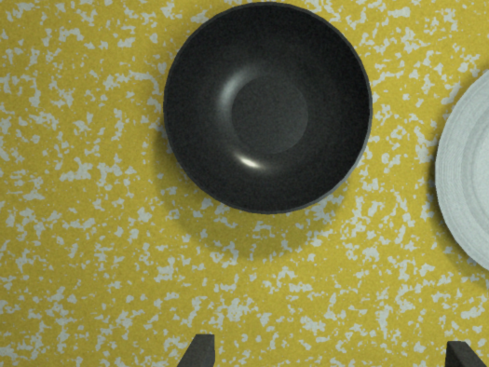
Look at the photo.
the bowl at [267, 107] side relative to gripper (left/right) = Left
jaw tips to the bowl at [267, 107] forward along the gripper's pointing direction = 338 millimeters
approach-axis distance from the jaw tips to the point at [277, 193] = 307 millimeters
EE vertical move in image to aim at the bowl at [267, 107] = Up
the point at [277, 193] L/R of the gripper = Left
